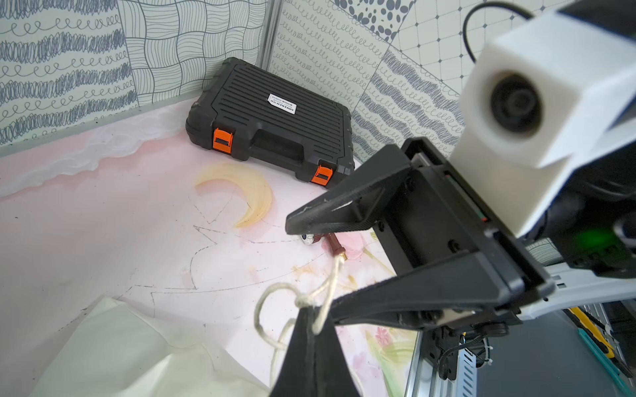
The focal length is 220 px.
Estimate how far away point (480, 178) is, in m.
0.116
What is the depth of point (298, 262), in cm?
42.5
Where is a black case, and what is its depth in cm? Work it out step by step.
Location: (301, 141)
Edges: (200, 96), (352, 150)
Apparent size = √((352 − 200)² + (150 − 96)²) = 161 px
Real size ≈ 35.4 cm
Depth = focal length × real size / apparent size = 220 × 35.4 / 161 = 48.4 cm
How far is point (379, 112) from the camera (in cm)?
65.0
